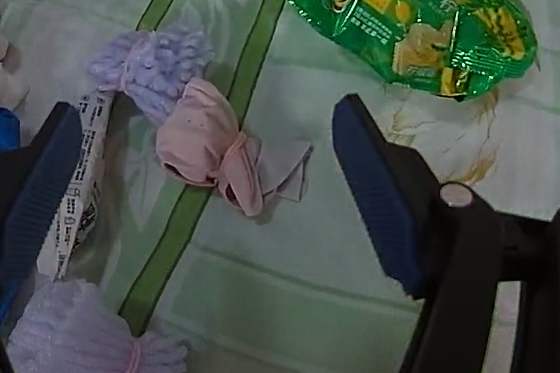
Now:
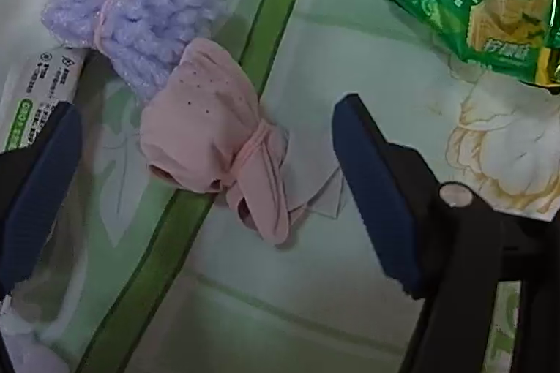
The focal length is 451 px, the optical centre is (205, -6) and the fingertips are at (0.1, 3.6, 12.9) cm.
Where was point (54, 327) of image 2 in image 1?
[97, 291]
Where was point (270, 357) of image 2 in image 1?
[256, 303]
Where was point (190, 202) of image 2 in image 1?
[195, 194]
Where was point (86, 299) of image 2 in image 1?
[121, 268]
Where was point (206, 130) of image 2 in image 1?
[201, 138]
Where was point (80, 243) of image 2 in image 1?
[116, 229]
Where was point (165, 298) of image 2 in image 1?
[178, 263]
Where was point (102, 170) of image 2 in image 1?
[129, 177]
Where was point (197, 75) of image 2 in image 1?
[193, 103]
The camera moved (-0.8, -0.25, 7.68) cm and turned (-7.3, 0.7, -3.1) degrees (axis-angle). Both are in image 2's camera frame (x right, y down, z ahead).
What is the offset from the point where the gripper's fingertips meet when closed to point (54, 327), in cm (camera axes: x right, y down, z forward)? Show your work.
Match in image 1: (97, 291)
Lens distortion: too large to triangulate
Estimated depth ≈ 13.1 cm
Right of the camera ≈ -5.8 cm
Down from the camera ≈ 12.8 cm
From the fingertips = (right, down, depth) − fingertips = (-5.8, 12.8, 13.1) − (0.1, 3.6, 12.9) = (-5.9, 9.2, 0.2) cm
Is that point where the fingertips would close? no
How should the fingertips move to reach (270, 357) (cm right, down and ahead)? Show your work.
Match in image 1: (256, 303)
Lens distortion: too large to triangulate
Estimated depth ≈ 11.8 cm
Right of the camera ≈ 2.3 cm
Down from the camera ≈ 12.7 cm
From the fingertips = (right, down, depth) − fingertips = (2.3, 12.7, 11.8) − (0.1, 3.6, 12.9) = (2.2, 9.1, -1.1) cm
Is that point where the fingertips would close? no
